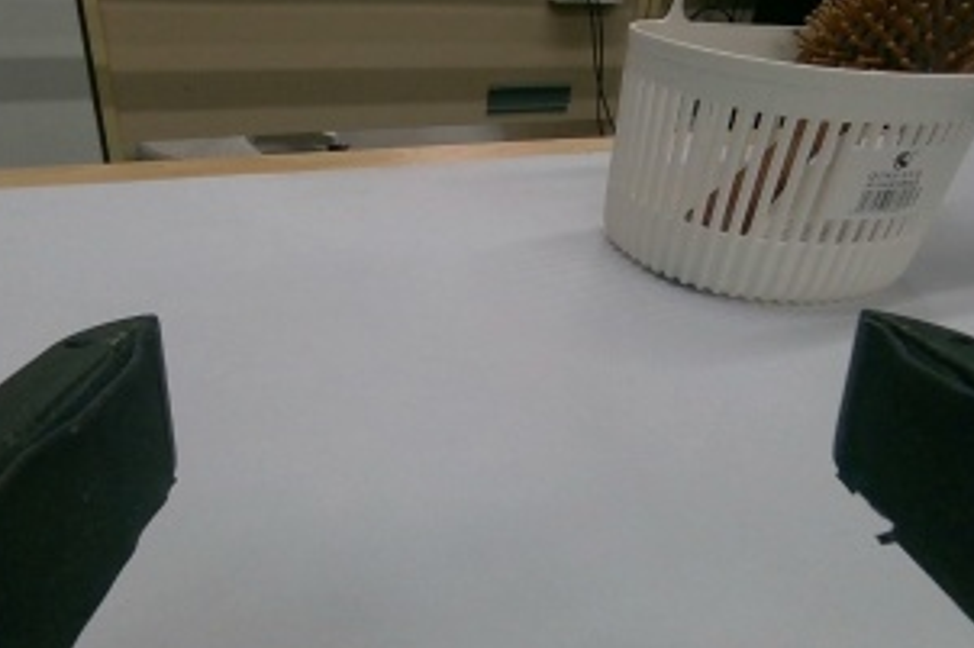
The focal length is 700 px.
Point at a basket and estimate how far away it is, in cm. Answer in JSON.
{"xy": [788, 159], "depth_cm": 27.3}
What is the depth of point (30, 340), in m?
0.25
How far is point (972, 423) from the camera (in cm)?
7.0
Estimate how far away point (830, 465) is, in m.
0.22
